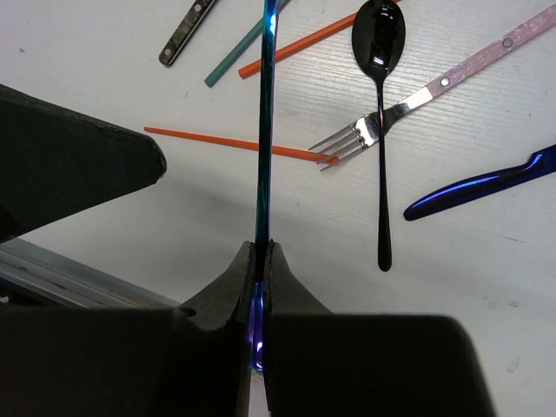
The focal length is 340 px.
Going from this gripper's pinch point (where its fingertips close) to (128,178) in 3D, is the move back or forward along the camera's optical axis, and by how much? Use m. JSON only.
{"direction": "back", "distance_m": 0.038}

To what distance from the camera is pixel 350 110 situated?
278 millimetres

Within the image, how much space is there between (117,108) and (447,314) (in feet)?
1.18

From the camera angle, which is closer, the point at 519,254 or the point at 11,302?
the point at 519,254

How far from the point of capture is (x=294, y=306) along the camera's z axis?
8.0 cm

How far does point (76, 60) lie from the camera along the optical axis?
0.34 metres

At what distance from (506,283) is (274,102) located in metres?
0.24

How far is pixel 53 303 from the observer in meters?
0.39

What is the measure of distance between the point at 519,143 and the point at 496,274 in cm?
10.1

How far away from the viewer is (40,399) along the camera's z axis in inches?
1.14

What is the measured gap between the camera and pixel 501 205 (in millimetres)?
259

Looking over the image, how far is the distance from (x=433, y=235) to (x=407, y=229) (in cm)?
2.1

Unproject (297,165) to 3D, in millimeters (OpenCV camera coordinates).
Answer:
(17, -42, 296)

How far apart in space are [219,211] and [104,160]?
21.5cm

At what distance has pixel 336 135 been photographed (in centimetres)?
28.2

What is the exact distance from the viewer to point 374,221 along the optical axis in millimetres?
285

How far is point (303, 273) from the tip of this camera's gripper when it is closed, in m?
0.17

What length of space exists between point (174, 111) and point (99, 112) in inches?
3.37

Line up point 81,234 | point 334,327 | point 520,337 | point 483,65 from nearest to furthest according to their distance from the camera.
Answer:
point 334,327 < point 483,65 < point 520,337 < point 81,234

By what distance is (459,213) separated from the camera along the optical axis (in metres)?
0.27

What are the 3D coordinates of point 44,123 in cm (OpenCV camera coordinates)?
(-6.9, -2.6, 9.9)

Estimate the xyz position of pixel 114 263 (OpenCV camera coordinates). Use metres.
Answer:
(-0.177, 0.054, 0.364)

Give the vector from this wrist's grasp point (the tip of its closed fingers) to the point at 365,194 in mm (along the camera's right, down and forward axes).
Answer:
(79, -33, 135)

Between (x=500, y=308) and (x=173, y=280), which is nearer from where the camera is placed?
(x=500, y=308)

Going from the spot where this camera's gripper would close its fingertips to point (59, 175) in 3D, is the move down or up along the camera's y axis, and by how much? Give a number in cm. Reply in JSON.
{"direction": "up", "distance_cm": 2.9}

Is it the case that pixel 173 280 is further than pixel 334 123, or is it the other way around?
pixel 173 280

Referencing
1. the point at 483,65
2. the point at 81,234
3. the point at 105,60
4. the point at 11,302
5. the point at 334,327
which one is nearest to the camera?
the point at 334,327
